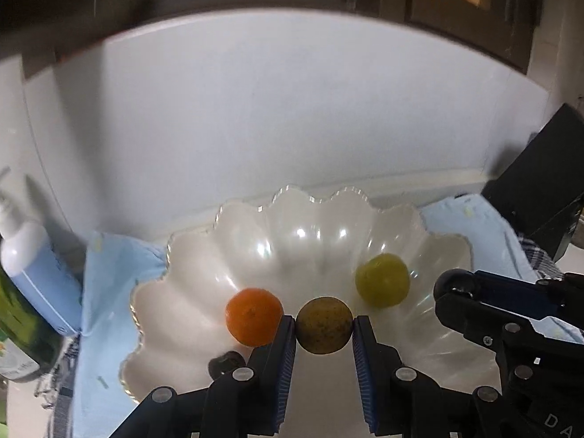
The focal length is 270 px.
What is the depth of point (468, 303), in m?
0.118
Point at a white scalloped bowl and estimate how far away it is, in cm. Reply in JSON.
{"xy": [193, 289], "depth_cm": 21.2}
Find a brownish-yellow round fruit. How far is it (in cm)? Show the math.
Pixel: (325, 325)
Opposite edges: (324, 296), (324, 354)
Size in pixels = 354 - 296 = 58 px
Physical size ~ 2.6 cm
Distance from the camera = focal length * physical size / size in pixels = 270 * 2.6 / 58 = 12.1 cm
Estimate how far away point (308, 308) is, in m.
0.119
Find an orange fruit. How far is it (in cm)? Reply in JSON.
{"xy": [254, 315], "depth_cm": 19.4}
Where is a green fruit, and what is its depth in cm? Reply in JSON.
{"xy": [382, 279], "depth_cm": 22.1}
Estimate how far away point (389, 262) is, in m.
0.225
